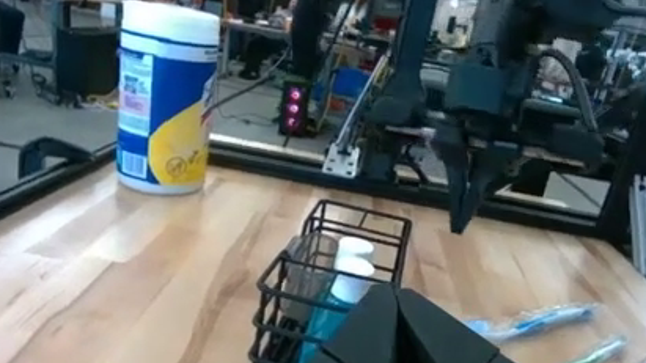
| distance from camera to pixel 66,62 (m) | 3.829 |
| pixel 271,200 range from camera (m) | 0.678 |
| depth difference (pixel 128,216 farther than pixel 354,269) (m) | 0.253 |
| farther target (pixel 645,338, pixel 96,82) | pixel 96,82 |
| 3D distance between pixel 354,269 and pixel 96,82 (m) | 4.153 |
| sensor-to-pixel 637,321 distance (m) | 0.521 |
